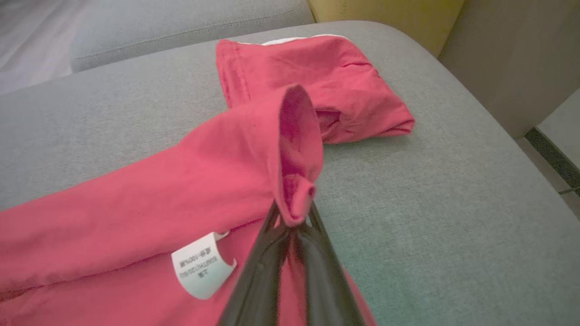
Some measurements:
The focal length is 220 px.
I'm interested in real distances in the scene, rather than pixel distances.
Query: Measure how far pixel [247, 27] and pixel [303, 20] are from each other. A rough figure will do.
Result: 126 mm
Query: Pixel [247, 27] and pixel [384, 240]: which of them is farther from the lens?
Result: pixel [247, 27]
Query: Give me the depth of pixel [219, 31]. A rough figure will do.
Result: 447 mm
